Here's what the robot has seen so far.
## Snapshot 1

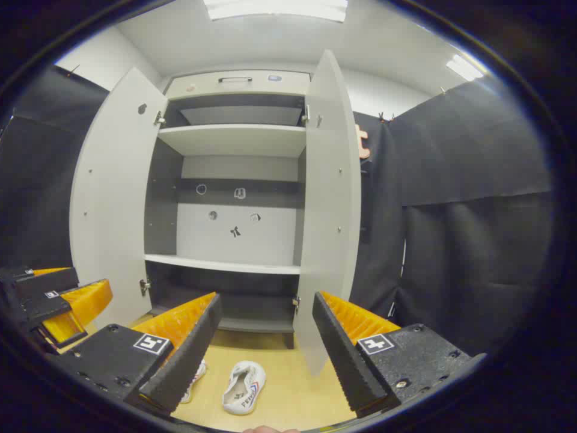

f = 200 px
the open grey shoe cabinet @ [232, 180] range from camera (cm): 76.6
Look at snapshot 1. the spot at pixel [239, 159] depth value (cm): 77.3
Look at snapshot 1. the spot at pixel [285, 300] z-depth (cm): 66.3
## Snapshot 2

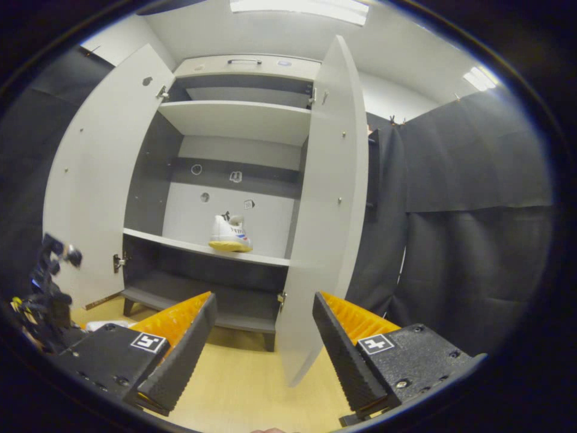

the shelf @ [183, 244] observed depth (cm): 40.0
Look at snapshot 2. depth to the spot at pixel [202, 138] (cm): 69.5
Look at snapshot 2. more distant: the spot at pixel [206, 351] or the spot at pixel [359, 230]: spot at pixel [206, 351]
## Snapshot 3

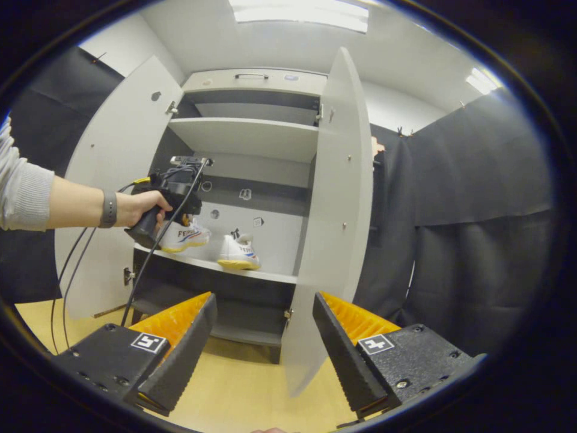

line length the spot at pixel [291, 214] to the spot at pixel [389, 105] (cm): 151.4
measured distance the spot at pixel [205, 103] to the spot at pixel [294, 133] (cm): 39.1
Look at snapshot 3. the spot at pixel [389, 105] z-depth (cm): 125.4
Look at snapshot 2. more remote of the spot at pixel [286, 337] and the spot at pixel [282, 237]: spot at pixel [282, 237]
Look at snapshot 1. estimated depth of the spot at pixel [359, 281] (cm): 109.9
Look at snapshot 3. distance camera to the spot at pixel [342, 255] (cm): 21.4
